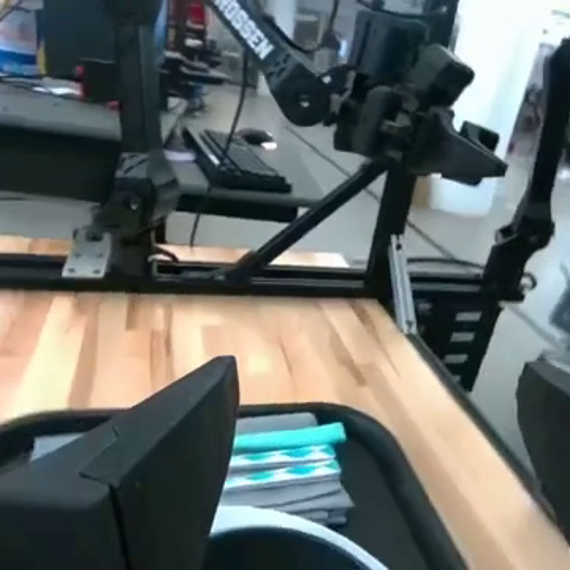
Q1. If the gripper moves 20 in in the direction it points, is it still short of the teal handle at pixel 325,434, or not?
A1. no

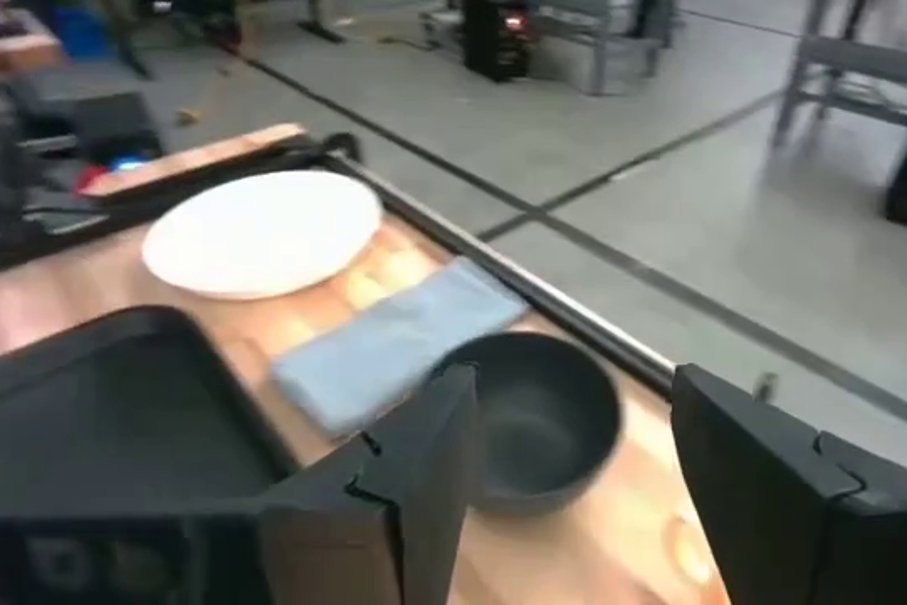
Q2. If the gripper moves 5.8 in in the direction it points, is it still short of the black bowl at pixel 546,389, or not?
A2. yes

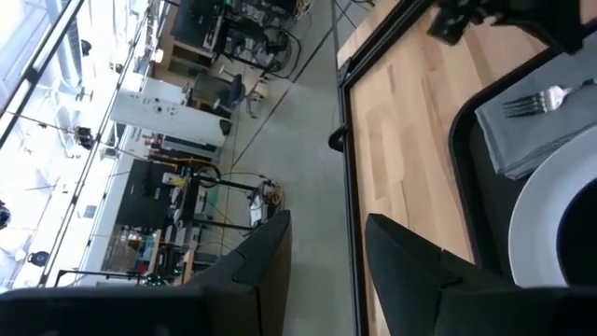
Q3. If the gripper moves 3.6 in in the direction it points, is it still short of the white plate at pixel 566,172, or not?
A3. yes

